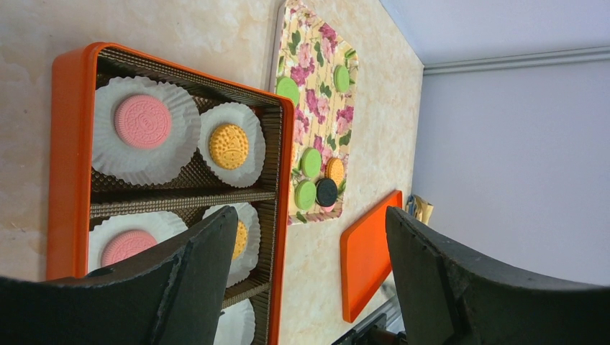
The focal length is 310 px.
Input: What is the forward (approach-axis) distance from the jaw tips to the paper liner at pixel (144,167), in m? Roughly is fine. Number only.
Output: 0.09
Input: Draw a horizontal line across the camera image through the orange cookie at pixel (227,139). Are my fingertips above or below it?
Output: Below.
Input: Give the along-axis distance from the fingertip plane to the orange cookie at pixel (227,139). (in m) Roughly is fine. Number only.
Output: 0.15
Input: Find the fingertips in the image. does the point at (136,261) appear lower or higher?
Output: Lower.
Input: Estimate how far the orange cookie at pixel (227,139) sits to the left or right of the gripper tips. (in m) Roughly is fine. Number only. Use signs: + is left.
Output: 0.09
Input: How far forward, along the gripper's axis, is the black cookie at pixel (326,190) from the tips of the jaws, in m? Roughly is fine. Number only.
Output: 0.22
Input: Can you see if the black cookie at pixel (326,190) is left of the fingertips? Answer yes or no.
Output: No.
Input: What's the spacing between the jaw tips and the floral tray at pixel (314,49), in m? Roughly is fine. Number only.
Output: 0.37
